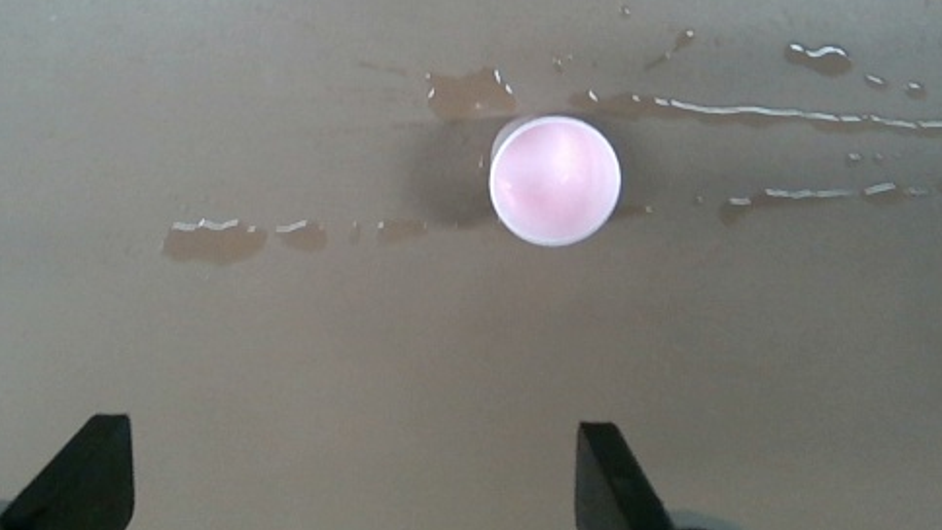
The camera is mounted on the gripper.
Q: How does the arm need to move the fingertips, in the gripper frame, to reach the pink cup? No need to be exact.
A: Right 0.12 m / up 0.03 m / forward 0.32 m
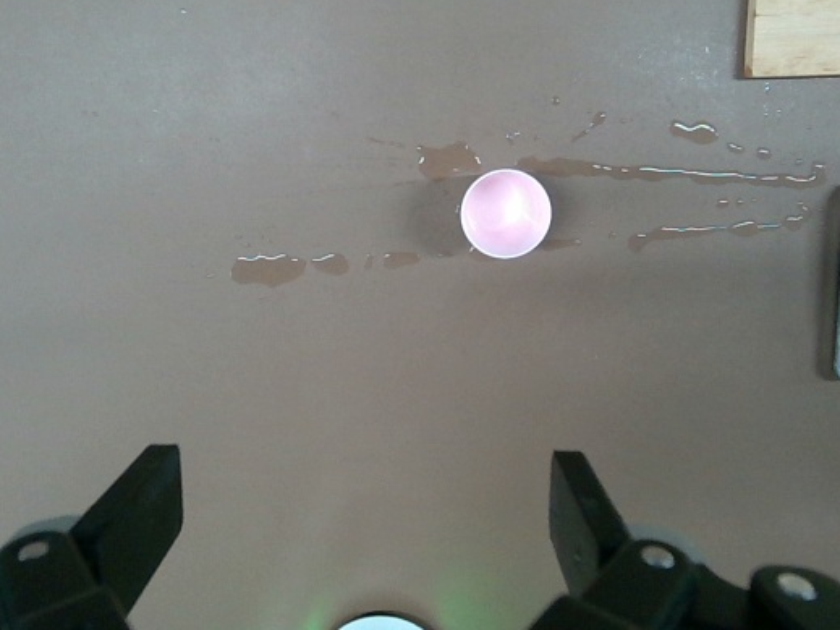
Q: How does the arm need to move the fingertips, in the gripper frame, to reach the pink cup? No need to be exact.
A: Right 0.10 m / up 0.06 m / forward 0.42 m
